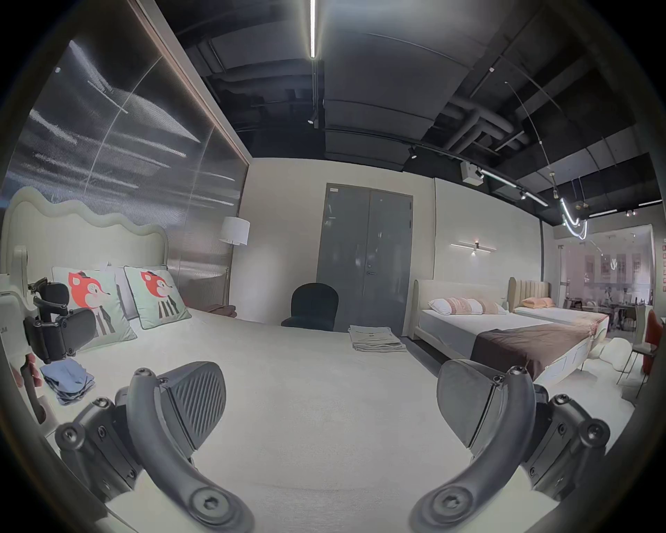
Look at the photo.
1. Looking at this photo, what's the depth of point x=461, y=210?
3.0 meters.
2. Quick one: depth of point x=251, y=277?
2.8 meters.
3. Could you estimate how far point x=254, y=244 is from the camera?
2.8 meters.
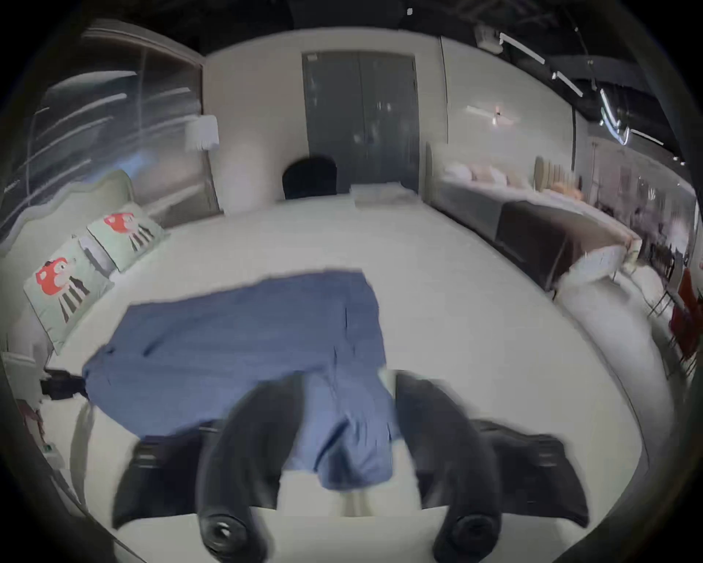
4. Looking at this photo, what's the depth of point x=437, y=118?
2.1 meters.
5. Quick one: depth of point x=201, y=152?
1.8 meters.
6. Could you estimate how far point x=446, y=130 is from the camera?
2.1 meters.
